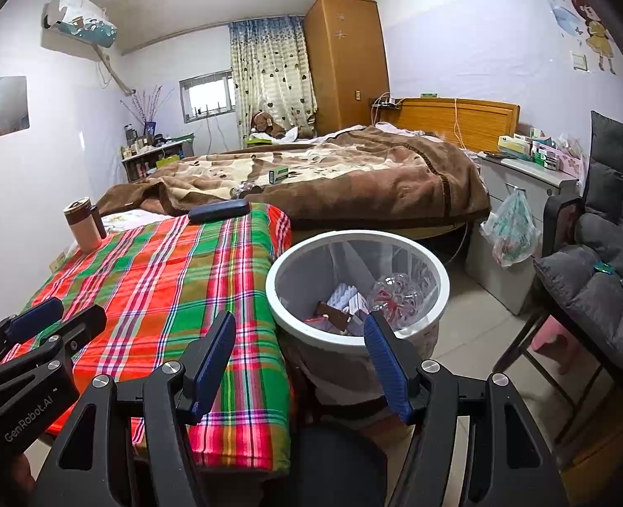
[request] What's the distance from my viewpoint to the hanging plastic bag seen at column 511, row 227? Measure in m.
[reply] Close to 0.712 m.
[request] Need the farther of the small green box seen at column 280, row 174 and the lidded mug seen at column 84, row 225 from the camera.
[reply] The small green box is further away.
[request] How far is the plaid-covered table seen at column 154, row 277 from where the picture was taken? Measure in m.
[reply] Around 0.362 m.
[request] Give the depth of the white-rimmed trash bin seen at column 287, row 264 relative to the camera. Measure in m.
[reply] Maybe 0.376 m.
